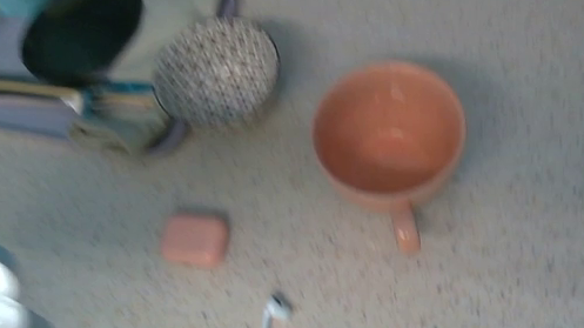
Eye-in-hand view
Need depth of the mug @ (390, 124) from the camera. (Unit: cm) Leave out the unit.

41

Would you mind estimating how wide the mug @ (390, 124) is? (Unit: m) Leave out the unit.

0.11

